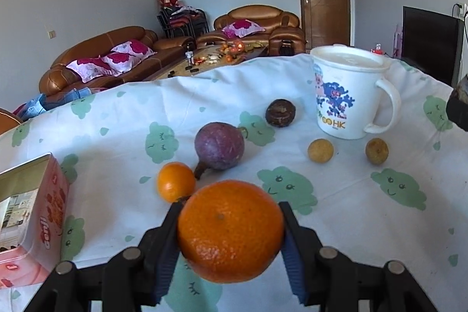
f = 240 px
Suppose a depth sensor's output is colored so far things are bright and near things are dark. Which of the purple passion fruit @ (x=219, y=146) or the large orange @ (x=230, y=230) shows up darker?
[A] the large orange [B] the purple passion fruit
[A] the large orange
If a second camera were placed far out along the first camera's view direction, facing back at it, which object would it see as more distant, the purple passion fruit @ (x=219, y=146) or the large orange @ (x=230, y=230)?
[A] the purple passion fruit [B] the large orange
[B] the large orange
With a dark bar growing down from the image's top, would the white lidded mug stay uncovered longer than the purple passion fruit @ (x=219, y=146)?
[A] yes [B] no
[B] no
A gripper sweeps horizontally across the image from the left edge to the right edge. Which does it pass first, the large orange @ (x=230, y=230) or the white lidded mug?
[A] the large orange [B] the white lidded mug
[A] the large orange
If the white lidded mug is dragged toward the purple passion fruit @ (x=219, y=146), which side of the white lidded mug leads, left or right?
[A] left [B] right
[A] left
Scanning the photo from top to bottom, do you reach the purple passion fruit @ (x=219, y=146) after the large orange @ (x=230, y=230)?
[A] no [B] yes
[A] no
